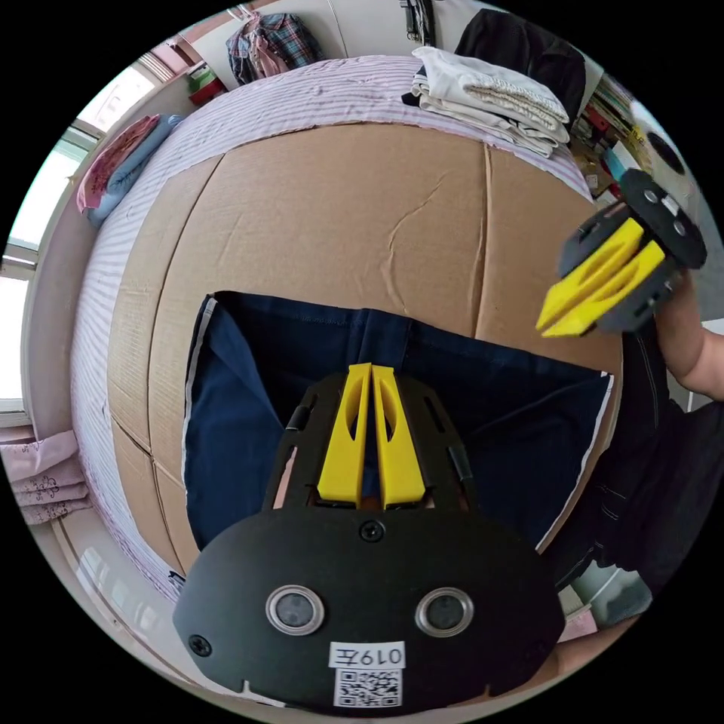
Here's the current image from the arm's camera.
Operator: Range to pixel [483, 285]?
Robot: 29.2 cm
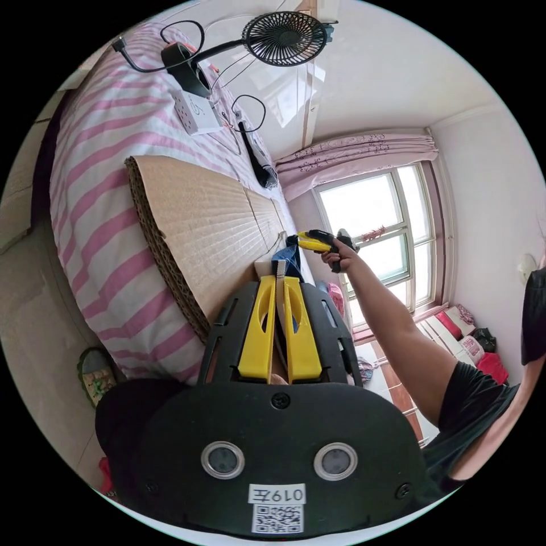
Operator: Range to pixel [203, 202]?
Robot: 27.9 cm
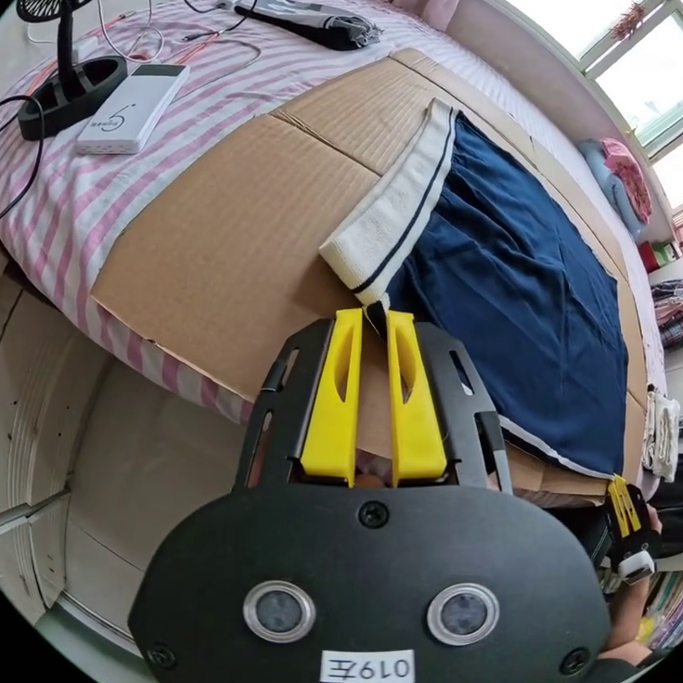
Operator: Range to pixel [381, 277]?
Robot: 31.5 cm
